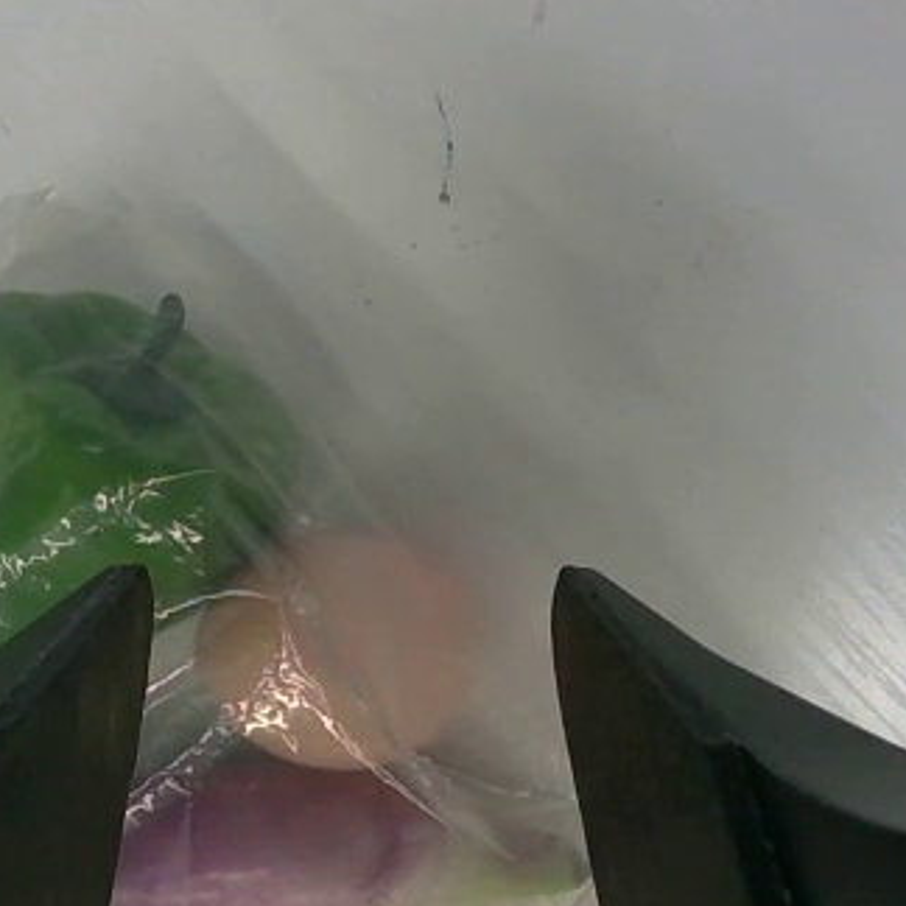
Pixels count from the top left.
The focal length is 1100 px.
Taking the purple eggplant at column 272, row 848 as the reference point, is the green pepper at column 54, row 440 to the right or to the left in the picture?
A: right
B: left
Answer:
B: left
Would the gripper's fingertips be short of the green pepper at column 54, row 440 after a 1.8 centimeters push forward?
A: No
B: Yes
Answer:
B: Yes
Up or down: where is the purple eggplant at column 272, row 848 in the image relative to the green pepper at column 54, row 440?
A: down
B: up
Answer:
A: down
